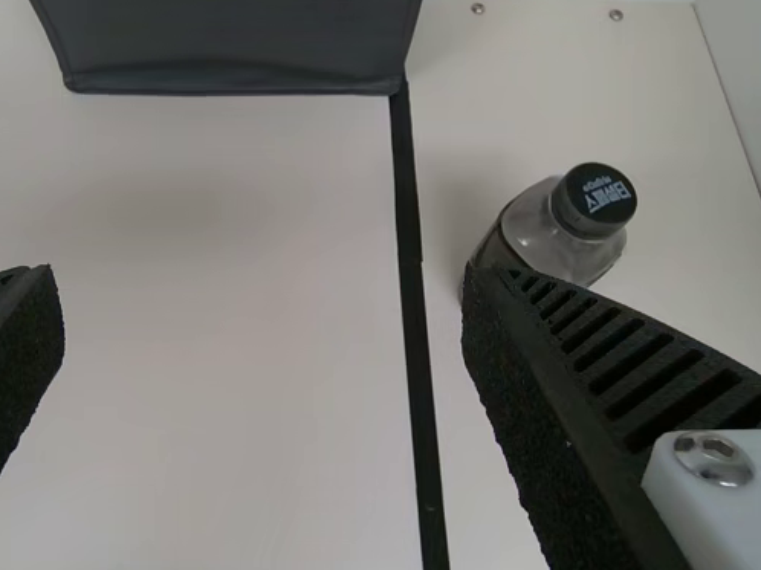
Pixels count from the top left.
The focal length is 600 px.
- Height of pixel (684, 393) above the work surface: 35.5 centimeters
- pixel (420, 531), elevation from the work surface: 0.0 centimeters
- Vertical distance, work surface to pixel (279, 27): 8.2 centimeters
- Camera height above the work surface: 42.8 centimeters
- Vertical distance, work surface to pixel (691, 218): 0.0 centimeters
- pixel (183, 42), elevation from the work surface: 6.4 centimeters
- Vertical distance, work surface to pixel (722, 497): 36.8 centimeters
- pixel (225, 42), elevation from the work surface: 6.6 centimeters
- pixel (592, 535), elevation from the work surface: 35.6 centimeters
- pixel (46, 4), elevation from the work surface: 9.3 centimeters
